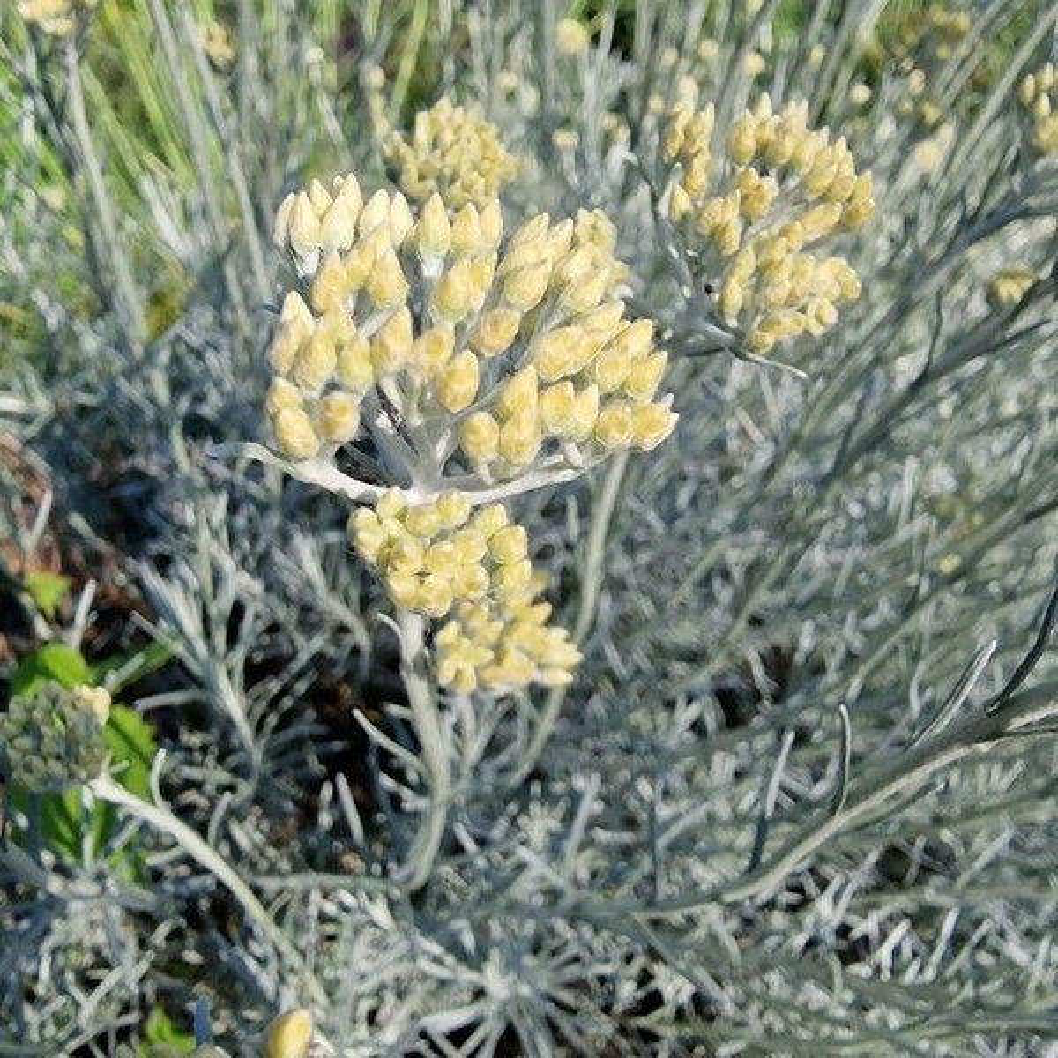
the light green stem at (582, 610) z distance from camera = 24.0 cm.
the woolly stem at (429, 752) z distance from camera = 19.5 cm.
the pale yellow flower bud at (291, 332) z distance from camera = 17.0 cm.
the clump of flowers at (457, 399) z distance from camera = 17.1 cm.
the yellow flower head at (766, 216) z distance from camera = 21.2 cm.
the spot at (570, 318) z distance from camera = 18.2 cm.
